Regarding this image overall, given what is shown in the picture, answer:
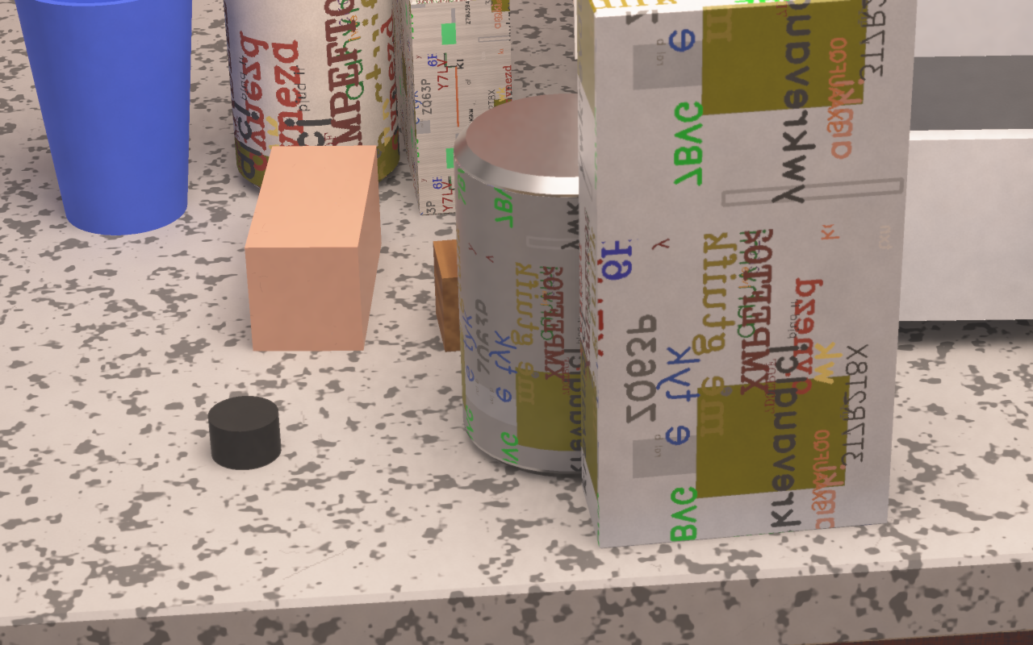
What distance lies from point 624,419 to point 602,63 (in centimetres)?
11.9

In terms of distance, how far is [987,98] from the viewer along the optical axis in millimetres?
1065

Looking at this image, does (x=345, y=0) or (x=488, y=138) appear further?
(x=345, y=0)

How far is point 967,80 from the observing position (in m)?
1.083

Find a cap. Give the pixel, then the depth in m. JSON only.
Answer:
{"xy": [244, 432], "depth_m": 0.839}

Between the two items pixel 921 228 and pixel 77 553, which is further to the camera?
pixel 921 228

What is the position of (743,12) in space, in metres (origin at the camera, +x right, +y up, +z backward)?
(0.065, 0.088, -0.718)

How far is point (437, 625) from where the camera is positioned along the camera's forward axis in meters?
0.786

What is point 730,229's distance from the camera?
0.751m

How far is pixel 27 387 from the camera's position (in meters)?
0.899

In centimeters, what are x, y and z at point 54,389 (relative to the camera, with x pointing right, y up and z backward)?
(-16.4, -2.4, -89.7)

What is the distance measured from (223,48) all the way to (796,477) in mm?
475

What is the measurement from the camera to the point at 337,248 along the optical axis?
0.898 metres

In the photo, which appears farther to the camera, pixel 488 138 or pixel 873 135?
pixel 488 138

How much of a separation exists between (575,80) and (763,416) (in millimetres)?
380

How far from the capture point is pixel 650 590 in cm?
78.6

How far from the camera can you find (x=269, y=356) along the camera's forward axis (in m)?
0.915

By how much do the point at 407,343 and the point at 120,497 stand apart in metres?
0.137
